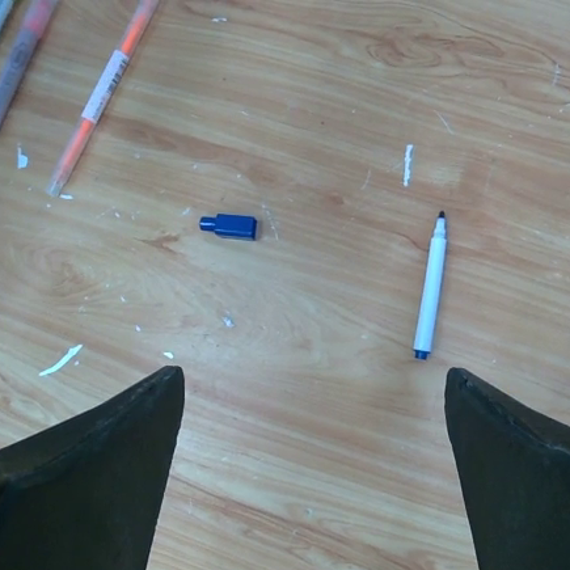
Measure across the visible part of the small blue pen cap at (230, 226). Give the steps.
True span ~ 3.5 cm
Opposite edges: (199, 224), (255, 228)
Span in the image = sqrt((255 - 199)**2 + (228 - 224)**2) = 56 px
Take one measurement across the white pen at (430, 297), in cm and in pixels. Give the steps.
True span ~ 8.5 cm
Opposite edges: (420, 358), (444, 214)
Span in the image = sqrt((444 - 420)**2 + (358 - 214)**2) = 146 px
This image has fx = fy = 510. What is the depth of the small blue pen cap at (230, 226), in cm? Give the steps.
Depth = focal length * true span / span in the image = 510 * 3.5 / 56 = 31.9 cm
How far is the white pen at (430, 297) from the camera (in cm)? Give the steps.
Depth = focal length * true span / span in the image = 510 * 8.5 / 146 = 29.7 cm
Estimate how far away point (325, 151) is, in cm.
31.4
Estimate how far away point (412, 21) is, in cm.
31.4
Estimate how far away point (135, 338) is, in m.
0.32
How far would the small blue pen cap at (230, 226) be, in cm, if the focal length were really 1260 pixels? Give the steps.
Depth = focal length * true span / span in the image = 1260 * 3.5 / 56 = 78.8 cm
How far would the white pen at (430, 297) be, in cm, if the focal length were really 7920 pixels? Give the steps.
Depth = focal length * true span / span in the image = 7920 * 8.5 / 146 = 461.1 cm
